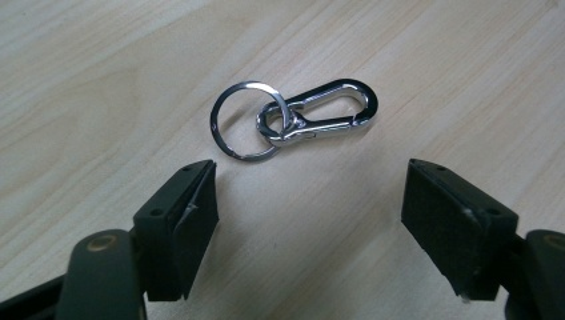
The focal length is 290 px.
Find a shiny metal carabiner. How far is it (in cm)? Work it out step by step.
Position in the image: (304, 130)
Edges: (262, 134), (375, 94)
Apparent size = √((375 - 262)² + (134 - 94)²) = 120 px
Actual size ≈ 4.8 cm
Depth = focal length × actual size / apparent size = 290 × 4.8 / 120 = 11.6 cm
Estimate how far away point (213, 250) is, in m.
0.106
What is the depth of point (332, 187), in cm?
11.3
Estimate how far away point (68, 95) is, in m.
0.117
